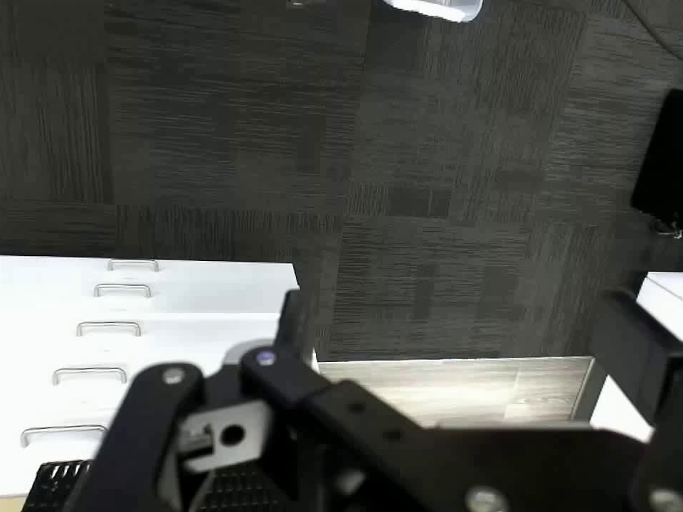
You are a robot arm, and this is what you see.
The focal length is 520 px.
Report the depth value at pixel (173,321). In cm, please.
109.5 cm.

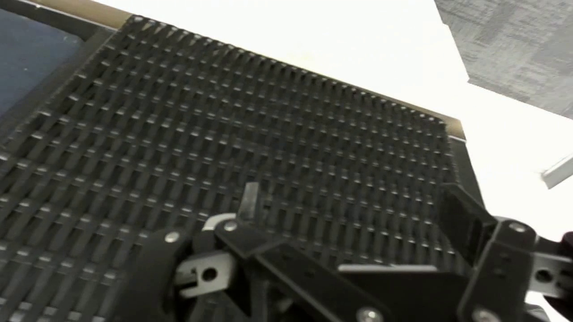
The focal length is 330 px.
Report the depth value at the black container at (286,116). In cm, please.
31.9 cm.

